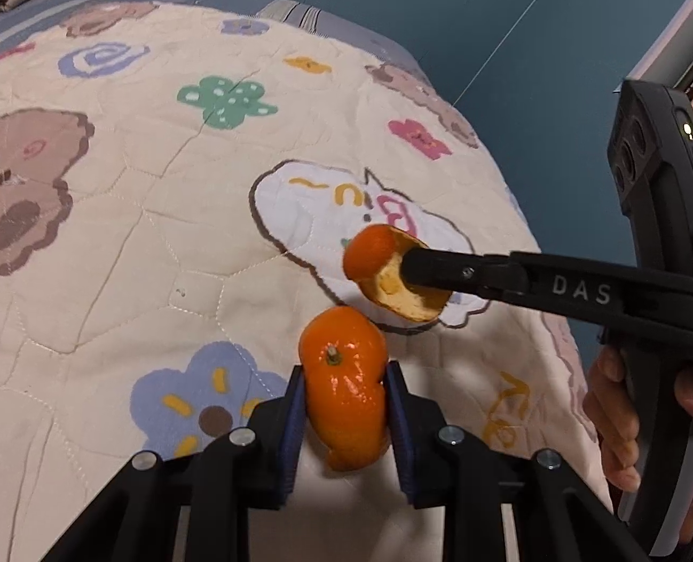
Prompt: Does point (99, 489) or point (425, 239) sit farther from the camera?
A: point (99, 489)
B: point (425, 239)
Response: B

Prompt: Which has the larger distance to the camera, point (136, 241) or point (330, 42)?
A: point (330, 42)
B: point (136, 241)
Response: A

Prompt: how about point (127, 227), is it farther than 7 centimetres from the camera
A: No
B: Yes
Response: B

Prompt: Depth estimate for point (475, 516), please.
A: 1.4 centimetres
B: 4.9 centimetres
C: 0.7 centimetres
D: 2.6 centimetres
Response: B

